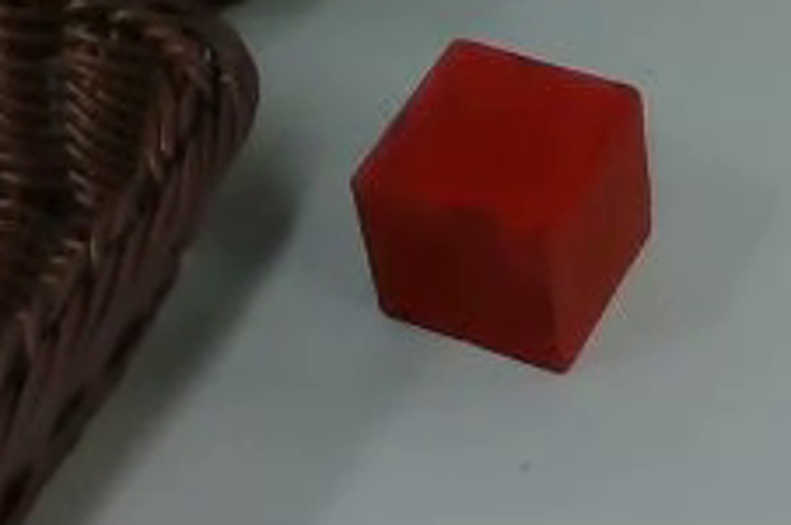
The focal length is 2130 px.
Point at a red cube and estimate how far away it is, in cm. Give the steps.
Pixel: (509, 201)
Opposite edges: (457, 337), (550, 65)
Apparent size = √((550 - 457)² + (337 - 65)²) = 287 px
Actual size ≈ 6.6 cm
Depth = focal length · actual size / apparent size = 2130 · 6.6 / 287 = 49.0 cm
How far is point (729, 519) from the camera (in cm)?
46.1
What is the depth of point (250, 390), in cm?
49.0
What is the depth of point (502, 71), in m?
0.484
